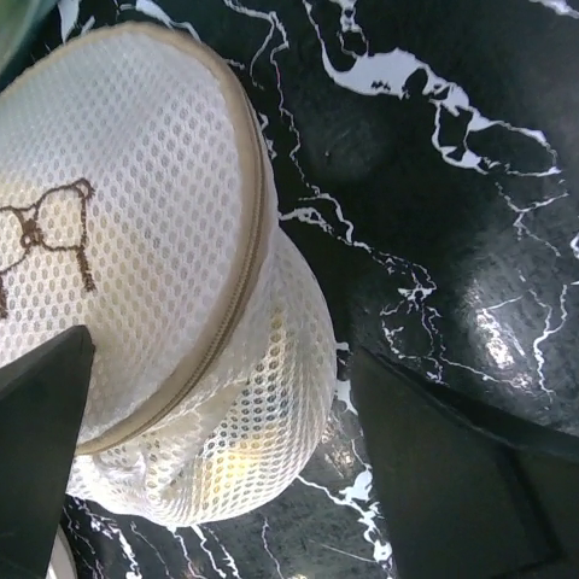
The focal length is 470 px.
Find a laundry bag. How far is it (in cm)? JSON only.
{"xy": [110, 204], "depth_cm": 15.0}
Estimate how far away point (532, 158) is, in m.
0.157
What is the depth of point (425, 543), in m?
0.093
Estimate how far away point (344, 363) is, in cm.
20.1
